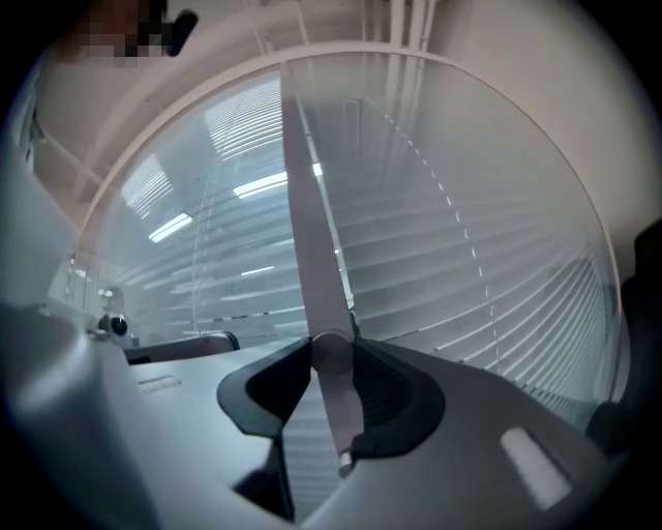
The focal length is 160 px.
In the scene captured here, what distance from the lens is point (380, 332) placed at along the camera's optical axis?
5.19 inches

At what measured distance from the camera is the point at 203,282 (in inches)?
6.76

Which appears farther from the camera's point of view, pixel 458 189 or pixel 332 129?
pixel 332 129

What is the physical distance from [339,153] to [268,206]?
12.6 cm

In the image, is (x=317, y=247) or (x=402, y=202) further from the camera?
(x=402, y=202)

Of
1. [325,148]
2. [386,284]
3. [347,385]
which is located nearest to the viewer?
[347,385]

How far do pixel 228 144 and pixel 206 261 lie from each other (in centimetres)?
28.0

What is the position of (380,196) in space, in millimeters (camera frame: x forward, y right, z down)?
(174, 57, -79)

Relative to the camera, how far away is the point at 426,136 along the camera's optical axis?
0.671 feet

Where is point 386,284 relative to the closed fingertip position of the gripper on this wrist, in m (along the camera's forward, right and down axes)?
(0.038, 0.059, -0.032)

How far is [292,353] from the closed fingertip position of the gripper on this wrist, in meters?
0.03

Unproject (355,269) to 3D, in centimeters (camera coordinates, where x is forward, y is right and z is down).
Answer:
(15.1, 2.3, 0.7)

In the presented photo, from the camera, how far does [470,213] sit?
0.518 ft

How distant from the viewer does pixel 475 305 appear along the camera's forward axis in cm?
12.8

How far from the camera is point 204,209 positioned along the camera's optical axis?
0.680ft

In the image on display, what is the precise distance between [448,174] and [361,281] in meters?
0.20

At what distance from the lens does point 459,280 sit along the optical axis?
139 mm

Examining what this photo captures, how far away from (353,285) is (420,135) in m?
0.28

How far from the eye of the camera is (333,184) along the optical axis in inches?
7.15

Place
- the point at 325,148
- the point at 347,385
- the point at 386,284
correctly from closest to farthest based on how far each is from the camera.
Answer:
the point at 347,385 → the point at 386,284 → the point at 325,148

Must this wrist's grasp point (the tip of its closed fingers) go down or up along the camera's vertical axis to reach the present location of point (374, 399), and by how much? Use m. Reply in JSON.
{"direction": "down", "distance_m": 0.028}

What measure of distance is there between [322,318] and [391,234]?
0.11 m

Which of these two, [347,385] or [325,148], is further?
[325,148]

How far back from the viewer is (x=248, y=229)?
186mm

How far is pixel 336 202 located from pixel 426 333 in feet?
0.55

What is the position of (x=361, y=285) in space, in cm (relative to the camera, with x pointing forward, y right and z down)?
(14.6, 2.8, 2.2)

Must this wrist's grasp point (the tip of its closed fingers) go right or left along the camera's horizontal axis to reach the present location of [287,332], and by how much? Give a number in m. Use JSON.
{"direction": "left", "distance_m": 0.039}
